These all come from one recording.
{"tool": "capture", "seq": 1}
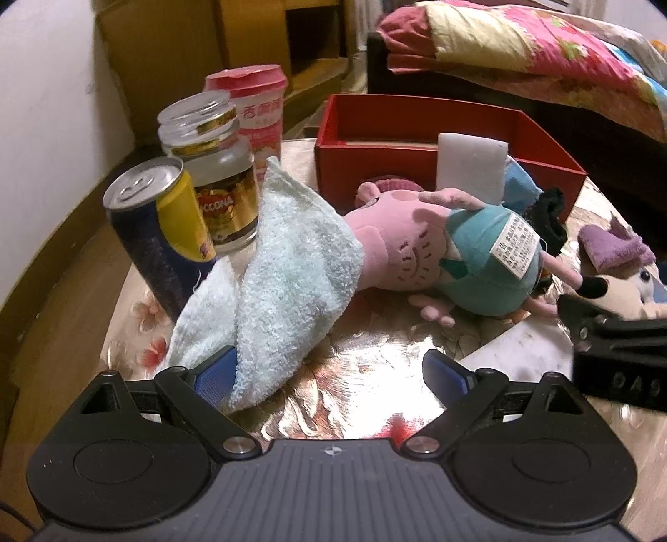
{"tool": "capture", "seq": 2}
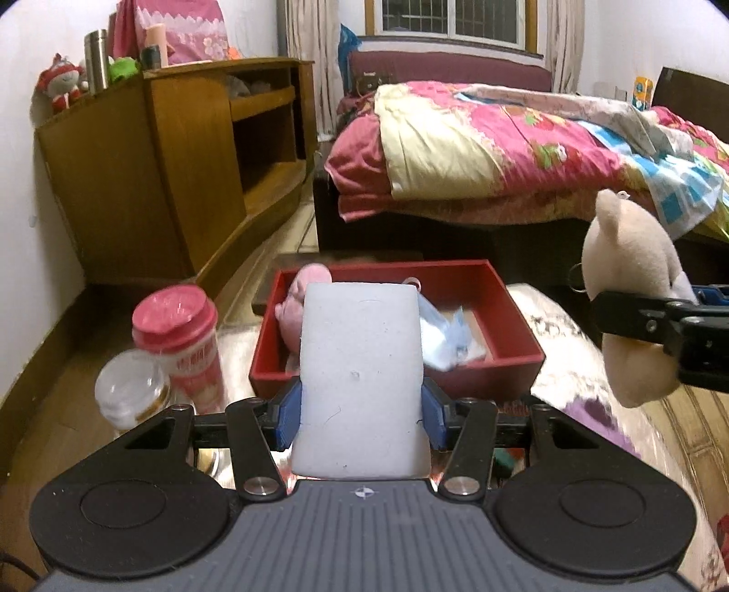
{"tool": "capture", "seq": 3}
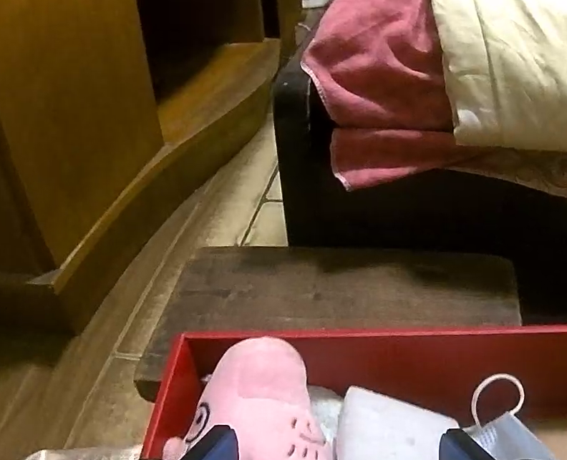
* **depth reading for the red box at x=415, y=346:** 263 mm.
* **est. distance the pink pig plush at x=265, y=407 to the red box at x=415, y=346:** 90 mm.
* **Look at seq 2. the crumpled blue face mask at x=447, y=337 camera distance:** 305 mm.
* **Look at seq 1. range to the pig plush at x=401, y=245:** 183 mm.
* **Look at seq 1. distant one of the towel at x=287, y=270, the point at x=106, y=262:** The point at x=106, y=262.
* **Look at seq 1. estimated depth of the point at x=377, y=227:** 186 mm.
